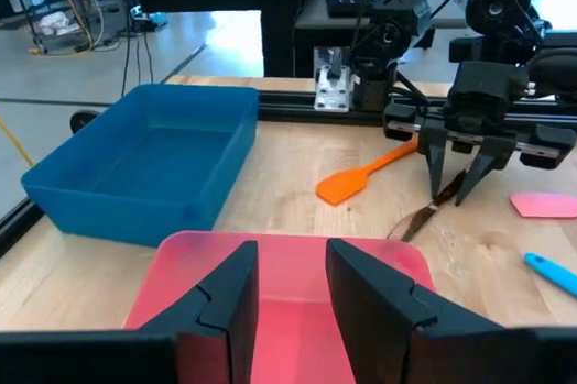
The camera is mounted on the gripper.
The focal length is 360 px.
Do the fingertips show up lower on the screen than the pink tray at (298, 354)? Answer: no
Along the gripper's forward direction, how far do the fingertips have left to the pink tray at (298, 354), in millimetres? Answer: 107 millimetres
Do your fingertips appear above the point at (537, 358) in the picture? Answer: yes
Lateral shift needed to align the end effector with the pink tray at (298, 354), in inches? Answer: 0.8 inches right
